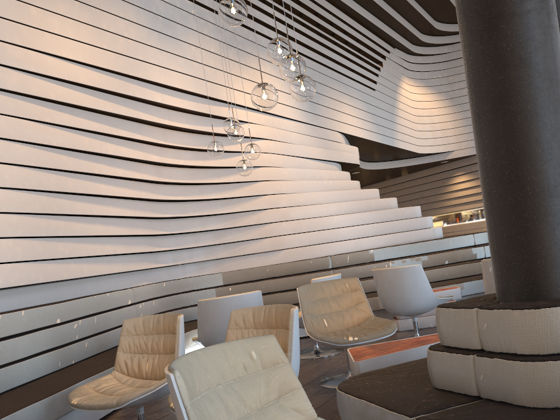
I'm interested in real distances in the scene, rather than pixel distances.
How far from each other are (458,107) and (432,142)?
1075 mm

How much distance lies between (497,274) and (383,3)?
10081 millimetres

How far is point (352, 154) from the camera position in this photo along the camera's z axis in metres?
9.70

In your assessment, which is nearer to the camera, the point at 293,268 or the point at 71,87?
the point at 71,87

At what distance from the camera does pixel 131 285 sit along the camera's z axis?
603cm

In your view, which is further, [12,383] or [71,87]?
[71,87]

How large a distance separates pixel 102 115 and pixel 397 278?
10.1 feet

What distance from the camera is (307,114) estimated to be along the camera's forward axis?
8665 millimetres

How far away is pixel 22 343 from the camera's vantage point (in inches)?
159

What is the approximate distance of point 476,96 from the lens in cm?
240

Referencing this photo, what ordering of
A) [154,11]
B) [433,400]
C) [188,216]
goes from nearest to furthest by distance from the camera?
[433,400]
[154,11]
[188,216]

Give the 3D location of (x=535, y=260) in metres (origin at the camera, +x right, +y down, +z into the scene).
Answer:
(1.00, 0.20, 2.23)

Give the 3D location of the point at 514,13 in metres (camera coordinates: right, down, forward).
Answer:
(0.90, -0.75, 2.28)

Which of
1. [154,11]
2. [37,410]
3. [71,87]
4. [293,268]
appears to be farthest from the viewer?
[293,268]

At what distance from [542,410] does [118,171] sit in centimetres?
440

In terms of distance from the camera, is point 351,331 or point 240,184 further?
point 240,184

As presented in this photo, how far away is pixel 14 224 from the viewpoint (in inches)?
165

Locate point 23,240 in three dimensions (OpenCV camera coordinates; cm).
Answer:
(-192, 23, 427)

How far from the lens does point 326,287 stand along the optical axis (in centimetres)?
463

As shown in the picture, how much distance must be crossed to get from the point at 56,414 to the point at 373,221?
547 cm

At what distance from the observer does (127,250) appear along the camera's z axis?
18.9ft

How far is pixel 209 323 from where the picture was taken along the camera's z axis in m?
4.63

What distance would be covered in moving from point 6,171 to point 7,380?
58.8 inches
